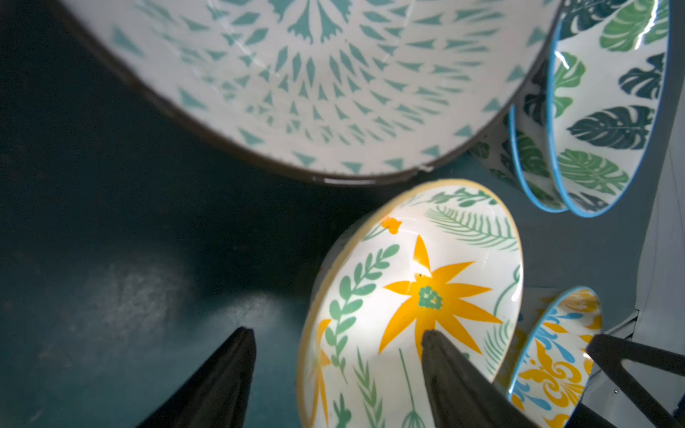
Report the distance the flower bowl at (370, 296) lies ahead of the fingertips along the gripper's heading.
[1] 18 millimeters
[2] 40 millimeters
2
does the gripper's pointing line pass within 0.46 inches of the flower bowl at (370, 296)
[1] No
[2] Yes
1
